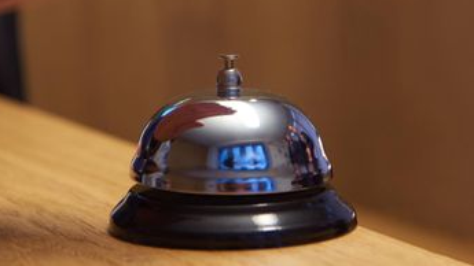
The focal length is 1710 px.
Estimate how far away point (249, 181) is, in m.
0.59
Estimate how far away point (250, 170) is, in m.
0.59
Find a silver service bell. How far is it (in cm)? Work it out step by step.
Position in the image: (231, 173)
Edges: (132, 176), (330, 173)
Span in pixels = sqrt((330 - 132)**2 + (176 - 173)**2) = 198 px
Physical span ~ 6.9 cm
Distance = focal length * physical span / span in pixels = 1710 * 6.9 / 198 = 59.6 cm
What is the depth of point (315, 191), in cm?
61.2
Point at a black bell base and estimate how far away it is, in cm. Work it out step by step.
Position in the image: (230, 218)
Edges: (111, 221), (353, 218)
Span in pixels = sqrt((353 - 111)**2 + (221 - 218)**2) = 242 px
Physical span ~ 8.4 cm
Distance = focal length * physical span / span in pixels = 1710 * 8.4 / 242 = 59.4 cm
